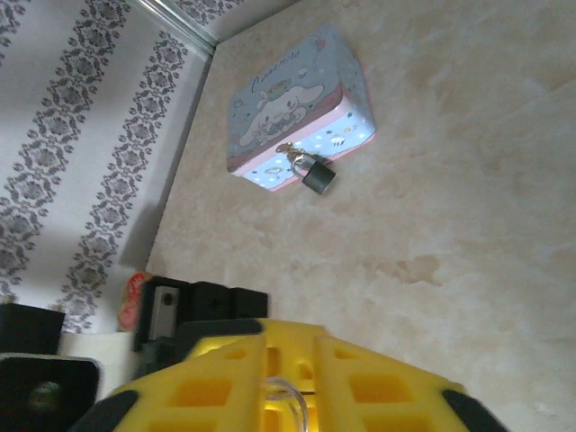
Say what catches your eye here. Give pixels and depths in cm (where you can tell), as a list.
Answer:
- light-blue tin [288, 100]: 40.1 cm
- padlock [317, 175]: 40.9 cm
- thin ring [285, 393]

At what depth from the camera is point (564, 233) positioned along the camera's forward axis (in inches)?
10.01

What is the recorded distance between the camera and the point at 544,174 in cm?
27.4

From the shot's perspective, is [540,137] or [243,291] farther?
[540,137]

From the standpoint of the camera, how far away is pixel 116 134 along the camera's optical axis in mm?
682

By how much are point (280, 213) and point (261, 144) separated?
0.320 feet

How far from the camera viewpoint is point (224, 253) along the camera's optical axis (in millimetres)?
517

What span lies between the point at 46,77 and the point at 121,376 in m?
0.641

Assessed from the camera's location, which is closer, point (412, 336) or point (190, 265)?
point (412, 336)

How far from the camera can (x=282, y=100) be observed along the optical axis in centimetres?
40.9

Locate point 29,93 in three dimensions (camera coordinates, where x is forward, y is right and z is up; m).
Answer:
(0.579, -0.428, 0.210)

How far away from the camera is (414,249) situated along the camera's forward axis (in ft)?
1.073

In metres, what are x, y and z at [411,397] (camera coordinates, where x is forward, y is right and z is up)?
(0.063, 0.022, -0.032)

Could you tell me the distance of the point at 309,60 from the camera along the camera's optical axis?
396 mm

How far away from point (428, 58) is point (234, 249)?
338 millimetres

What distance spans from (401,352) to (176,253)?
1.383 ft

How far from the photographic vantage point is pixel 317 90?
1.220 feet

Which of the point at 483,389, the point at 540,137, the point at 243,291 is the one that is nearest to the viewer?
the point at 243,291
